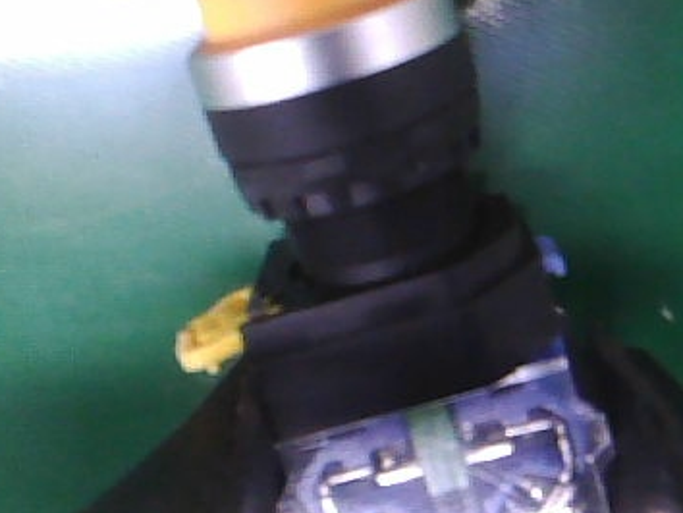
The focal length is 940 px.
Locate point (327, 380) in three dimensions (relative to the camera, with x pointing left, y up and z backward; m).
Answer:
(0.001, -0.013, -0.104)

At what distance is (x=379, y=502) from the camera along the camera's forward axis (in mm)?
108

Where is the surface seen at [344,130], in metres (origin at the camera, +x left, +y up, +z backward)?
(0.000, 0.013, -0.095)

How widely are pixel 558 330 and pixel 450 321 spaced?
1.4cm

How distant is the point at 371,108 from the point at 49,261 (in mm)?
59

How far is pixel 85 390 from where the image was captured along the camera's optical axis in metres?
0.139

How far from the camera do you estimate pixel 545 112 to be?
0.123 meters

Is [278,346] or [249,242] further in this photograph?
[249,242]

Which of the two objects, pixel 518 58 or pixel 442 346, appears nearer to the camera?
pixel 442 346

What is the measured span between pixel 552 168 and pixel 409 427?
4.2 centimetres

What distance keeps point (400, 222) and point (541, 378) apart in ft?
0.077

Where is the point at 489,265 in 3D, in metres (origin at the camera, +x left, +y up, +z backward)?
(-0.016, -0.001, -0.101)

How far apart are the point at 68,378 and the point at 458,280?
0.214 feet

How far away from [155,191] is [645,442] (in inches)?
2.79

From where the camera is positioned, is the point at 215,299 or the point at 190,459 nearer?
the point at 190,459

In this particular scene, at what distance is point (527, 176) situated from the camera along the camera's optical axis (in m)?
0.126

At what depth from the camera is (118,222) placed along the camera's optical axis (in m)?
0.132

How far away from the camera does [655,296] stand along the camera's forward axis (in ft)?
0.424

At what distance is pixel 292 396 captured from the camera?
0.344 feet

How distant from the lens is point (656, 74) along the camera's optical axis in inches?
4.72

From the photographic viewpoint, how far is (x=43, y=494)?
14.5cm
